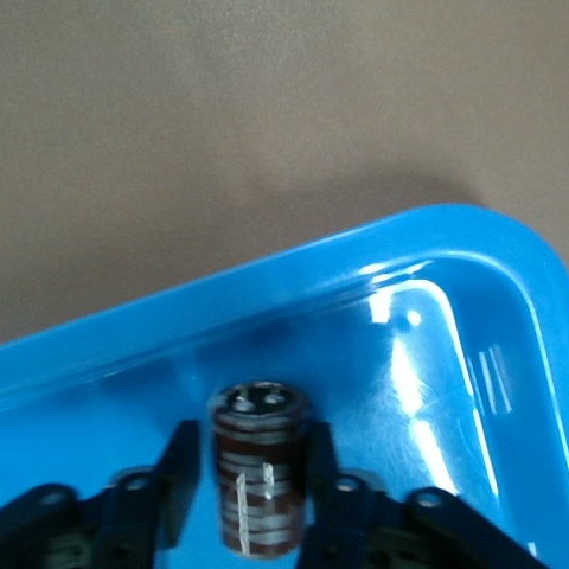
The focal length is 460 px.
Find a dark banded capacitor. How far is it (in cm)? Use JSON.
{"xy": [259, 474], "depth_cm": 13.5}
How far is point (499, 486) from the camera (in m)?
0.159
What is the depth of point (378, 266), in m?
0.113
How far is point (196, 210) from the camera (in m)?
0.146
